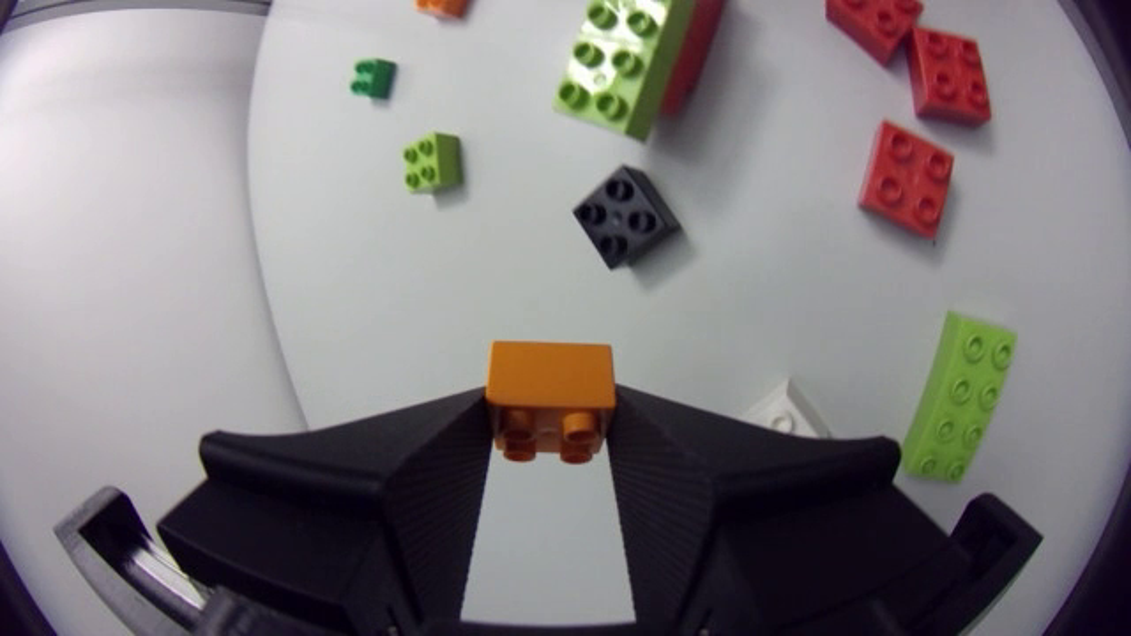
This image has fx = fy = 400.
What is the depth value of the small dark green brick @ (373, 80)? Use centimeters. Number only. 25.6
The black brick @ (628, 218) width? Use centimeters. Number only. 3.4
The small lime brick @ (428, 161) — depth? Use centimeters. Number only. 22.2
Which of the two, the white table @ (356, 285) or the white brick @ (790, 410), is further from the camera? white table
